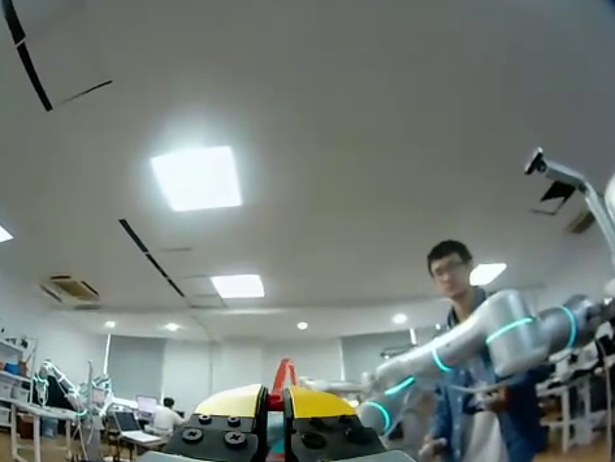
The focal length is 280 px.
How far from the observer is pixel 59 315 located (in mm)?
3546

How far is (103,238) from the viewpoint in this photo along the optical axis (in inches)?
89.06

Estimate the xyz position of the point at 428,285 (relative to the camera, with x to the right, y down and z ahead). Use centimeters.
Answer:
(189.7, 79.0, 394.2)

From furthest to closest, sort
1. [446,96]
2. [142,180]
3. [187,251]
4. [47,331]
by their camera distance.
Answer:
[47,331] > [187,251] > [142,180] > [446,96]

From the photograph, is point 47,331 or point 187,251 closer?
point 187,251

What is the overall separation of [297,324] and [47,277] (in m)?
4.216

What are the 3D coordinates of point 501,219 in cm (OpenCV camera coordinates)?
(222.8, -21.8, 259.8)

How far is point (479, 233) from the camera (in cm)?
282.3

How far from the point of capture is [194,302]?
3.694 metres

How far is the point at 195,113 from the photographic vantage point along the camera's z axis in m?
1.468

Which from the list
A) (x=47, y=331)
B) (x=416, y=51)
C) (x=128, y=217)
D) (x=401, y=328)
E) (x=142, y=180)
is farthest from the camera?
(x=401, y=328)

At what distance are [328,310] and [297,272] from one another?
1181 millimetres

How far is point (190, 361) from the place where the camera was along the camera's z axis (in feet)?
15.754

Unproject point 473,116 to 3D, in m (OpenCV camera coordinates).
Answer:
(1.165, -0.832, 1.550)

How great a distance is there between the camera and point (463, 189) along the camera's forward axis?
2.186 meters

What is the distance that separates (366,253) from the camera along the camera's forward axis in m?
2.980

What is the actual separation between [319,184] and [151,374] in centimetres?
535.4

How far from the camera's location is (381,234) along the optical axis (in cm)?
272.5

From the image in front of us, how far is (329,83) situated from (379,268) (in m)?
2.414

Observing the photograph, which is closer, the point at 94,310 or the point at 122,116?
the point at 122,116

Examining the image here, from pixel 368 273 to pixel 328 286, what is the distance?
577 millimetres

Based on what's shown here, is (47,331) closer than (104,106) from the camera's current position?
No

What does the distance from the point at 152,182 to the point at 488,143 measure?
259.6 cm
